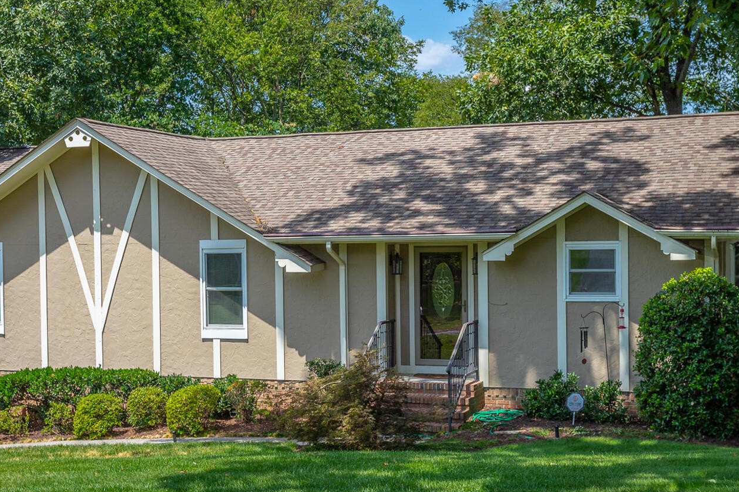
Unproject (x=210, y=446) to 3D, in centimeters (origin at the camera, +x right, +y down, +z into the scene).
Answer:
(-218, 275, 1225)

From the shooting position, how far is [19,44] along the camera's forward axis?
22.4m

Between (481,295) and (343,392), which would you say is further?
(481,295)

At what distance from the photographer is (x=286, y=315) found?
15986mm

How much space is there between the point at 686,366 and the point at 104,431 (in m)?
8.70

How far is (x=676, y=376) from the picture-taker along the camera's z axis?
42.4 ft

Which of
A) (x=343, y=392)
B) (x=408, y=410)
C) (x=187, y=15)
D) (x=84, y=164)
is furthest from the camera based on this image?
(x=187, y=15)

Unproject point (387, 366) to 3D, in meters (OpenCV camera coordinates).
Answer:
(0.31, 2.09, 15.82)

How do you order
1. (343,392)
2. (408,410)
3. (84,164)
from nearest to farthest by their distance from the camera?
(343,392) → (408,410) → (84,164)

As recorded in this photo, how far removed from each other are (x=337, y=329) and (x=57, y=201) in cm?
589

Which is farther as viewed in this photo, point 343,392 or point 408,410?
point 408,410

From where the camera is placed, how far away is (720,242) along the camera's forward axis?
49.0 feet

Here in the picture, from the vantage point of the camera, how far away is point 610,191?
1543cm

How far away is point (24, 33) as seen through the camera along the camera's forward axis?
2231cm

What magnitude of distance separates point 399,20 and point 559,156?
2372 centimetres

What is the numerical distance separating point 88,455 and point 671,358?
8.13 m

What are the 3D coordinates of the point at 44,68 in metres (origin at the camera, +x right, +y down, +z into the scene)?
(-8.46, -4.63, 23.17)

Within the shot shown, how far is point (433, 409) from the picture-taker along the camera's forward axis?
14414mm

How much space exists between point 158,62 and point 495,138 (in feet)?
47.9

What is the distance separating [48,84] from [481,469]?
58.7 feet

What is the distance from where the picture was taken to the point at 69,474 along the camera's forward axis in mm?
9873

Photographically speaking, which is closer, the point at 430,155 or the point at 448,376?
the point at 448,376

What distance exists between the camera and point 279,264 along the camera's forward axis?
1542cm
